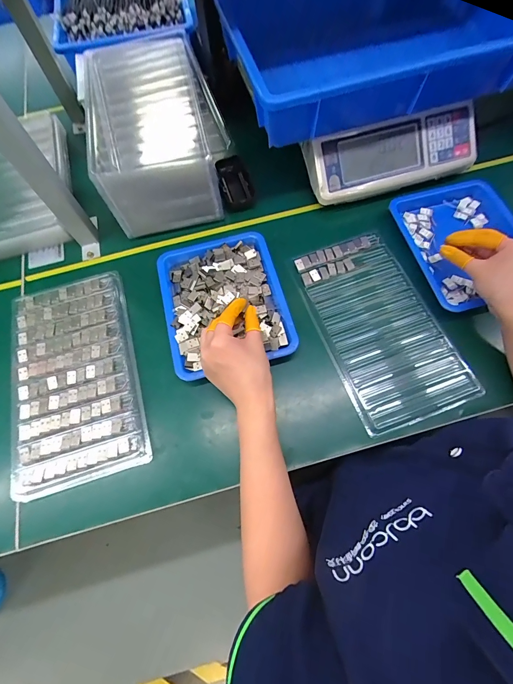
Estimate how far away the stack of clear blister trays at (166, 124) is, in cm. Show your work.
Opposite edges: (157, 38), (157, 233)
True size ≈ 32.9 cm
Apparent size = 233 - 38 = 195 px
Focal length ≈ 310 px
Depth = focal length · true size / apparent size = 310 · 32.9 / 195 = 52.3 cm
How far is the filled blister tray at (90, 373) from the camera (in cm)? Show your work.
Opposite edges: (82, 279), (82, 484)
True size ≈ 28.9 cm
Apparent size = 484 - 279 = 205 px
Depth = focal length · true size / apparent size = 310 · 28.9 / 205 = 43.7 cm
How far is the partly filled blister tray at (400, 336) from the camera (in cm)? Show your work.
Opposite edges: (342, 241), (426, 420)
True size ≈ 28.6 cm
Apparent size = √((426 - 342)² + (420 - 241)²) = 198 px
Depth = focal length · true size / apparent size = 310 · 28.6 / 198 = 44.8 cm
